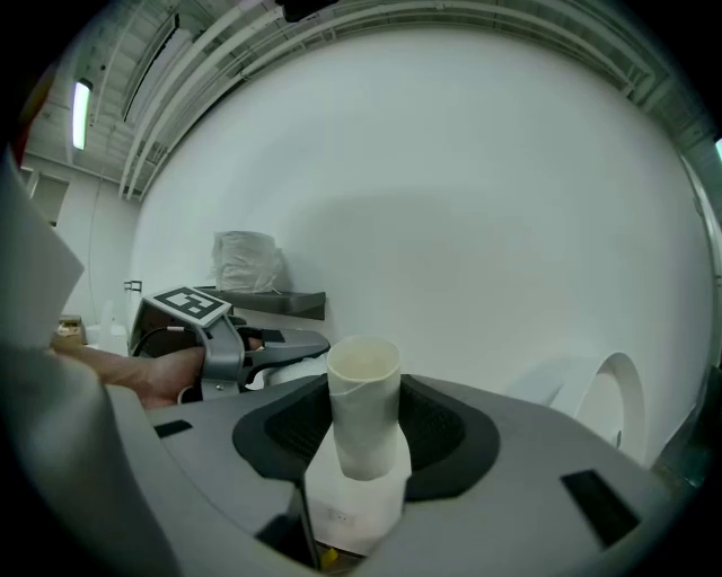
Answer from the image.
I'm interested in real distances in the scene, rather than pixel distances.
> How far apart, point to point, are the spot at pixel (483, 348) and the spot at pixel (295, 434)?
26.8 cm
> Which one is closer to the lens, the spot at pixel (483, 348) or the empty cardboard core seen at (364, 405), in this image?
the empty cardboard core seen at (364, 405)
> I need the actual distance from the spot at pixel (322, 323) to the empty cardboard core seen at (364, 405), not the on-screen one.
22.2 cm
